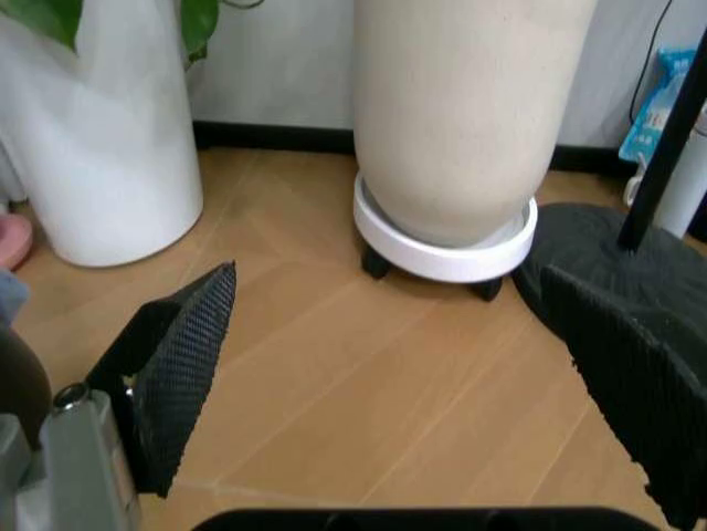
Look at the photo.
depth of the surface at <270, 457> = 20 inches
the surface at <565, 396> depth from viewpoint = 23 inches
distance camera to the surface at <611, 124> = 39 inches
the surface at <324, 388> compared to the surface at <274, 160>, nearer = The surface at <324, 388>
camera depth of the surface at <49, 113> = 23 inches
